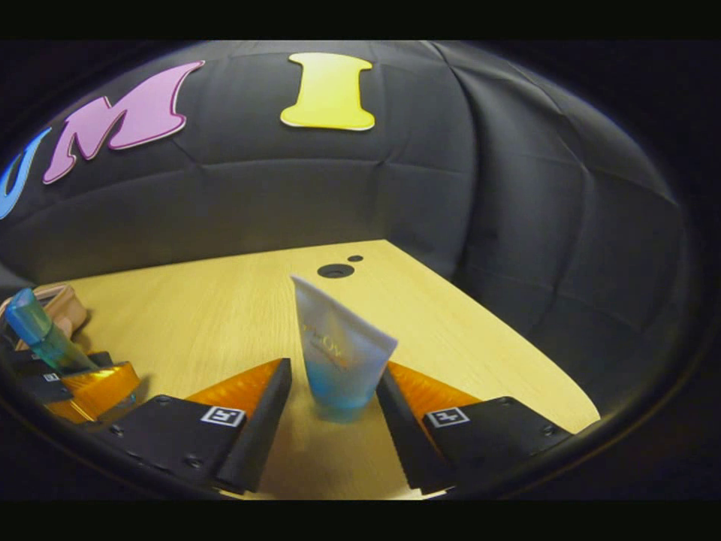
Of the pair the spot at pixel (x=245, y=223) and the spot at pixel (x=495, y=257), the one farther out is the spot at pixel (x=495, y=257).
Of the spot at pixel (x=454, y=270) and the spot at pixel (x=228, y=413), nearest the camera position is the spot at pixel (x=228, y=413).
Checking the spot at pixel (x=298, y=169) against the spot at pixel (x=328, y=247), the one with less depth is the spot at pixel (x=298, y=169).
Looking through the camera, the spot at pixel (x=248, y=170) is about 0.346 m away.
